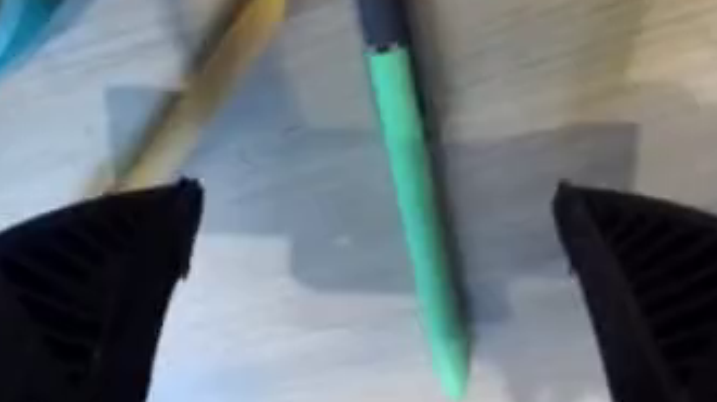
### Say the depth of the tan pen at 200,88.
210 millimetres

### For the log: distance between the tan pen at 200,88 and the green pen at 409,185?
62 millimetres

### does the green pen at 409,185 sit further than 330 millimetres away from the lens
Return a boolean.
False

